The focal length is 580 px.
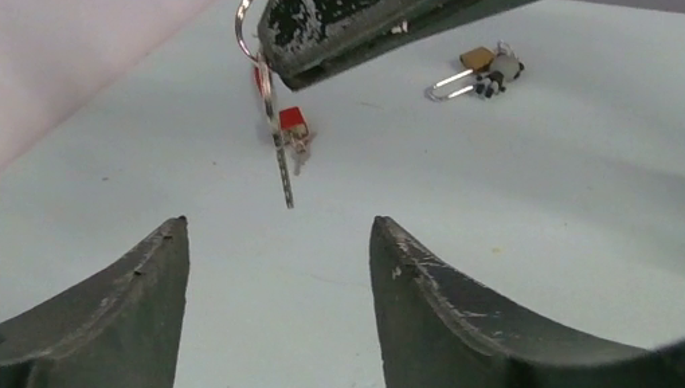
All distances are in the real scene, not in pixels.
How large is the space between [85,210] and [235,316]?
20.3 centimetres

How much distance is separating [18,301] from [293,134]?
27.7 cm

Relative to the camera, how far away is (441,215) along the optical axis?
18.37 inches

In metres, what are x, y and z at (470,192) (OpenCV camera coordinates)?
(0.102, -0.002, 0.479)

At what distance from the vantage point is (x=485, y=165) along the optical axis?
1.631 feet

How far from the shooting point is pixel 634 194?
458 mm

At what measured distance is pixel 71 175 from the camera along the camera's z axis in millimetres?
559

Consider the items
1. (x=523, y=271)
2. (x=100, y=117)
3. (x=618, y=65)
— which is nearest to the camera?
(x=523, y=271)

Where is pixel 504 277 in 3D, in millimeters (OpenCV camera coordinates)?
(112, 58, 422)

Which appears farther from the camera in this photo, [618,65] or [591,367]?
[618,65]

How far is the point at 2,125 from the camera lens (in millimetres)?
576

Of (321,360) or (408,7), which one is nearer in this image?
(408,7)

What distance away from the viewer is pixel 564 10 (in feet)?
2.107

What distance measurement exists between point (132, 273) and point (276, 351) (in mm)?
314

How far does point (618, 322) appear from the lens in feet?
1.276

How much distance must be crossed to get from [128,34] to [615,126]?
540 mm

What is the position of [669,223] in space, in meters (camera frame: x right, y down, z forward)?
(0.232, 0.020, 0.437)

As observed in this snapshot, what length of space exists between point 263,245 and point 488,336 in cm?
40.0

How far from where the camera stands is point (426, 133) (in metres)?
0.533

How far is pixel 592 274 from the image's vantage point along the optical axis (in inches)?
16.34

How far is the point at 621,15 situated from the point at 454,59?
18.0 centimetres

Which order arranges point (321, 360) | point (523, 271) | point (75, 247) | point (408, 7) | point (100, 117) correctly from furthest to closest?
1. point (100, 117)
2. point (75, 247)
3. point (523, 271)
4. point (321, 360)
5. point (408, 7)

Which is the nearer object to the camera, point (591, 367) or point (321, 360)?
point (591, 367)
